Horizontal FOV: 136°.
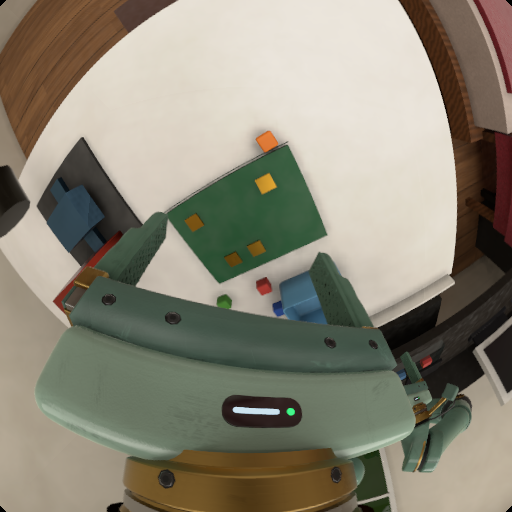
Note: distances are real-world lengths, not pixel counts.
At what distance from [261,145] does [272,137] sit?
2.0 centimetres

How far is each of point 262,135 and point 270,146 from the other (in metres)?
0.020

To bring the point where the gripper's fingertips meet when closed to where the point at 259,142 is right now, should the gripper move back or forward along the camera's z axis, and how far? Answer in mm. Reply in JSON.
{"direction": "forward", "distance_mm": 133}

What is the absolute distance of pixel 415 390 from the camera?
258 mm

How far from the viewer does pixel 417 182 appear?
0.336 meters

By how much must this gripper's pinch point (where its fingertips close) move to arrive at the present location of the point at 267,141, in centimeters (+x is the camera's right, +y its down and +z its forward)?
(2.6, -15.9, 13.2)

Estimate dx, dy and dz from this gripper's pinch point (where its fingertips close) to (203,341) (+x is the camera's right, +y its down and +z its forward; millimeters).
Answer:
(-5, 31, -99)

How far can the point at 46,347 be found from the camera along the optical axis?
2.380ft

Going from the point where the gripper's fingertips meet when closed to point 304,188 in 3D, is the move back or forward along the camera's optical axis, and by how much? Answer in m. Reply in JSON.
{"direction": "forward", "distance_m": 0.187}

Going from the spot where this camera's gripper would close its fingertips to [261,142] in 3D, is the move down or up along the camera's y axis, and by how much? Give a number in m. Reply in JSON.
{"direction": "up", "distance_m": 0.157}

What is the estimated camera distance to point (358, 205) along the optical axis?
1.205 feet

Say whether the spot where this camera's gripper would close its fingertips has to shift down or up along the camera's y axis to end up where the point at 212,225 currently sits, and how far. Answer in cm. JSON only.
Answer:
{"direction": "up", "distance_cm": 4.5}

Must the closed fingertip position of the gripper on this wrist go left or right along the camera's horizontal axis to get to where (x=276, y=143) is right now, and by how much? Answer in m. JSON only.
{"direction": "right", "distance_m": 0.039}

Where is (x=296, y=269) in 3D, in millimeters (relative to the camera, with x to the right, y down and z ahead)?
(84, 28, 444)

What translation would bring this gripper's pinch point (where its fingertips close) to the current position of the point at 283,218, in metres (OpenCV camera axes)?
(0.057, -0.057, 0.216)

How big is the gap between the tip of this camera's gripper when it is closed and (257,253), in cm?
24.9

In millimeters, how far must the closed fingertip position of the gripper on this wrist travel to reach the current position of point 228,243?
244

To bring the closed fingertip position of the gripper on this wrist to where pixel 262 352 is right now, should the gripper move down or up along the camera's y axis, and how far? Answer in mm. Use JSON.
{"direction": "down", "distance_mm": 35}

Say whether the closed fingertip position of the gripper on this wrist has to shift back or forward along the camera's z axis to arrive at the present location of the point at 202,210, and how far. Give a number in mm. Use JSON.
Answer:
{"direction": "forward", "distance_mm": 203}

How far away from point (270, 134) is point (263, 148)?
24mm
